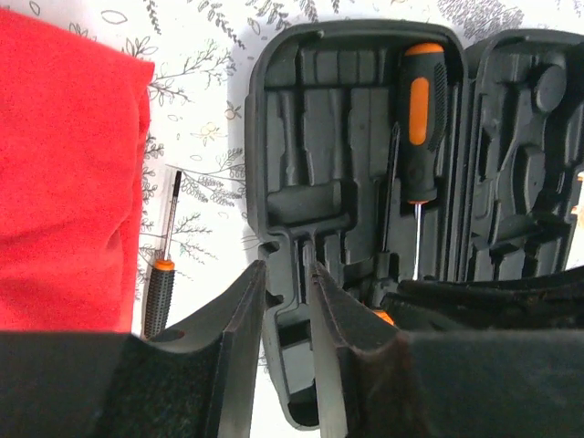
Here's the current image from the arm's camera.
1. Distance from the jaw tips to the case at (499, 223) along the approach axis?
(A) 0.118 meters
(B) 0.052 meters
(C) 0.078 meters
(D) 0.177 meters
A
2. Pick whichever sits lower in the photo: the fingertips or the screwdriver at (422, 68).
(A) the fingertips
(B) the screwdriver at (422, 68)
A
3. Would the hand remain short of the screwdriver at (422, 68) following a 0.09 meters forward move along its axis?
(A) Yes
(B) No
A
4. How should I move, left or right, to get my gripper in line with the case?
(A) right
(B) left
A
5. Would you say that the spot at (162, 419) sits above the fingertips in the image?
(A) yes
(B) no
B
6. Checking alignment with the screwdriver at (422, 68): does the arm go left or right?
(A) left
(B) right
B
